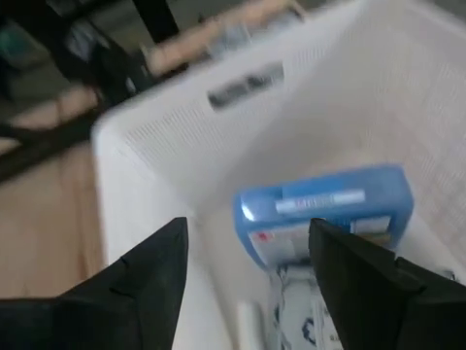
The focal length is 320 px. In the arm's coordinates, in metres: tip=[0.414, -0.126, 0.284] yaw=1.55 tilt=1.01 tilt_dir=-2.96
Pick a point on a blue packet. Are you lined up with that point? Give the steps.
Blue packet: at (324, 208)
Spot straight below the gripper: (313, 337)
Offset right in the picture ≈ 0.029 m
Offset up in the picture ≈ 0.083 m
Picture right, in the arm's axes = (cos(yaw), sin(yaw)) = (cos(1.55), sin(1.55)) = (0.021, 1.000)
Picture up, in the arm's axes = (-sin(yaw), cos(yaw)) = (-1.000, 0.021)
Move = offset right * picture right + offset up * picture up = 0.029 * (0.021, 1.000) + 0.083 * (-1.000, 0.021) = (-0.082, 0.031) m
Goal = tip + move = (0.414, -0.126) + (-0.082, 0.031) = (0.332, -0.095) m
Length of the move = sqrt((-0.082)^2 + 0.031^2) = 0.088 m
Lined up (within 0.02 m)? 0.088 >= 0.02, so no
